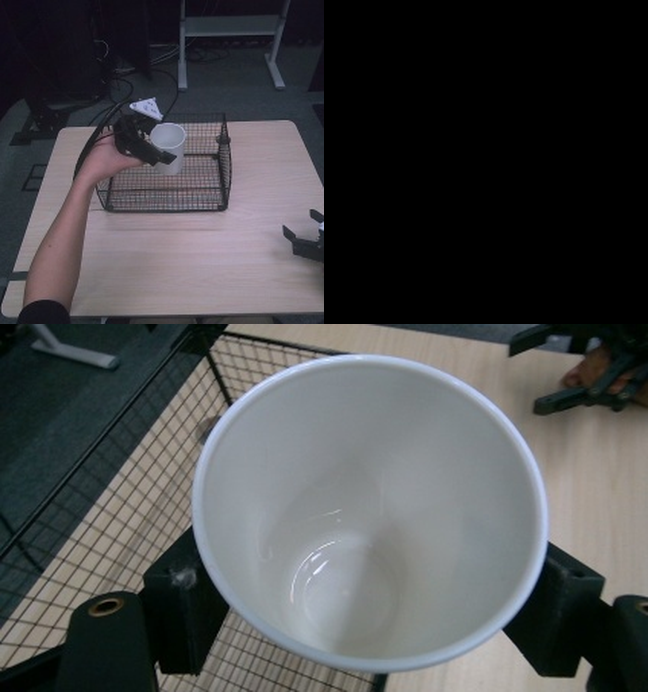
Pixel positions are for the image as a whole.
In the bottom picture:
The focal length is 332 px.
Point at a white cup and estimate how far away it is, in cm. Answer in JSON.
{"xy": [367, 516], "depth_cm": 12.1}
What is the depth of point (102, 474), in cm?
114.2
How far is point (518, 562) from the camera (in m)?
0.06
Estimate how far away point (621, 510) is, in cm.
32.3
